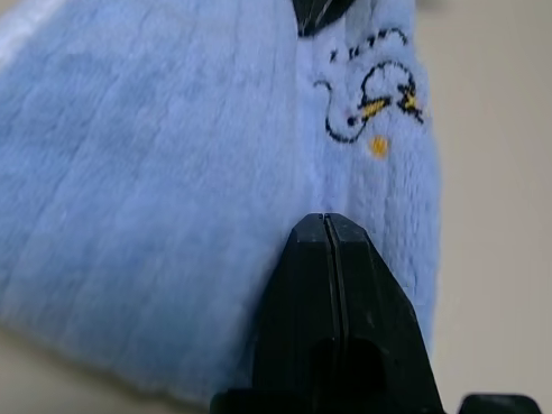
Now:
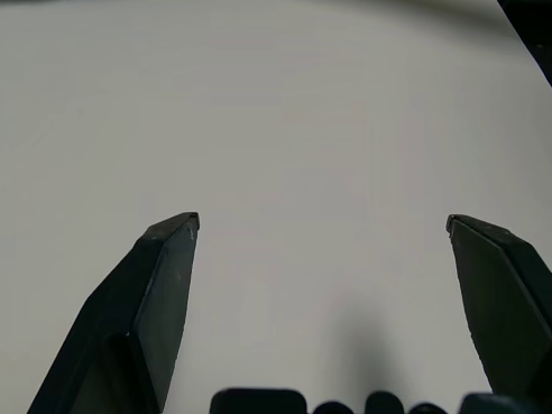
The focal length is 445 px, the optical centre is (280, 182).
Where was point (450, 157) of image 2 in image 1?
[504, 104]
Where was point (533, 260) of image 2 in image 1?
on the gripper
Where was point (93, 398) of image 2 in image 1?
on the gripper
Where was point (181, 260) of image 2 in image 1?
on the gripper
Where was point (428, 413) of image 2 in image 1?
on the gripper
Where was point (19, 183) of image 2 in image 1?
out of view
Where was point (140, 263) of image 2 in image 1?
on the gripper
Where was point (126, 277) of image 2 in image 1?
on the gripper
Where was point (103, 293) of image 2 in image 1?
on the gripper
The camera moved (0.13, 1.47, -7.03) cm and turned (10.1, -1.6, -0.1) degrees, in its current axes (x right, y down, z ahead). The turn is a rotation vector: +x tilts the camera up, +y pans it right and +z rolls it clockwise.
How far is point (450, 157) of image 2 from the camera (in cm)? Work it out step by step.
Match in image 1: (504, 104)
Lens distortion: small
Without the rotation = (504, 104) rotated by (-10.1, 1.6, 0.1) degrees = (516, 183)
Shift in x = 516 - 450 = 66 px
Pixels from centre = 516 - 280 = 236 px
Depth = (focal length · move right - pixels from centre · move ahead) / shift = (445 · 0.13 - 236 · (-7.03)) / 66 = (57.85 - (-1659.08)) / 66 = 1716.93 / 66 = 26.0 cm
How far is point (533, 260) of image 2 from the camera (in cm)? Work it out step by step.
Match in image 1: it moves with the camera, so can't triangulate
Estimated depth ≈ 9.2 cm
